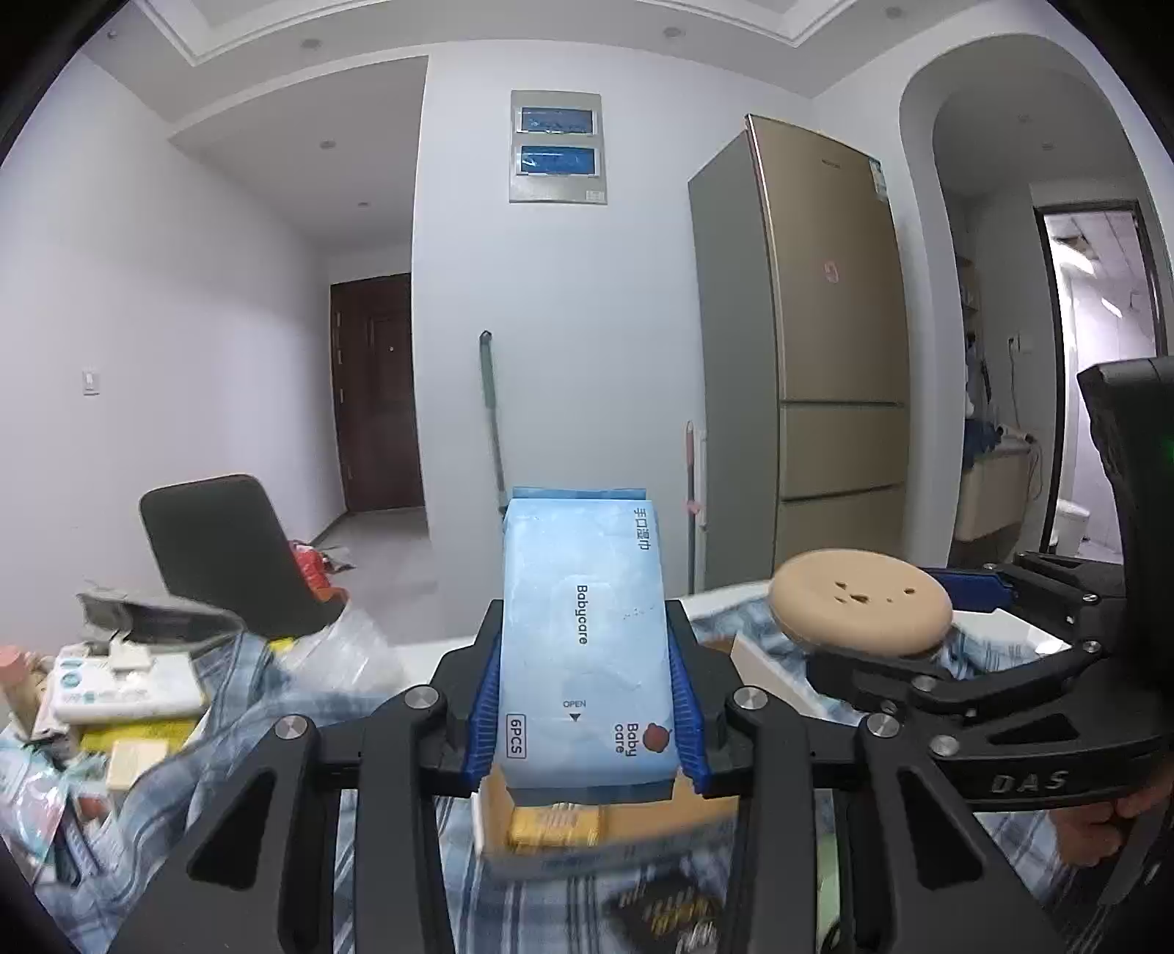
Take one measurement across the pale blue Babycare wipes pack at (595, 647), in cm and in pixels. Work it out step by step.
Physical size ~ 3.7 cm
Opposite edges: (501, 648), (668, 647)
Size in the image = sqrt((668 - 501)**2 + (648 - 647)**2) = 167 px
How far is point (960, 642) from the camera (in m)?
0.30
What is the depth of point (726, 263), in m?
1.19
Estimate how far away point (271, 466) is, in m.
2.43
